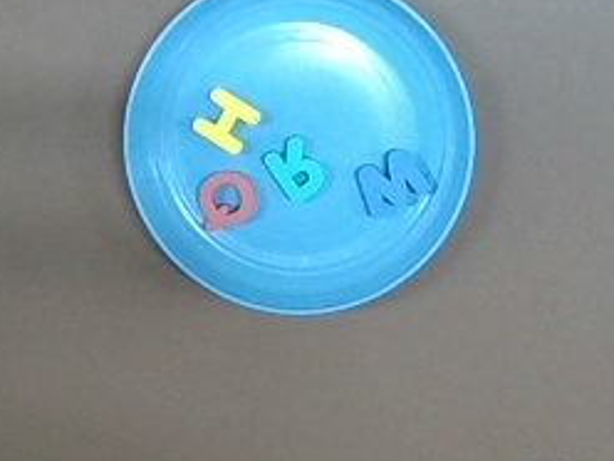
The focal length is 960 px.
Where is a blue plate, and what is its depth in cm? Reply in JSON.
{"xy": [295, 120], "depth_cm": 55.9}
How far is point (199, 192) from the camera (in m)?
0.562
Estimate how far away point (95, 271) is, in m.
0.579
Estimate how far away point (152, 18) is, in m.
0.557
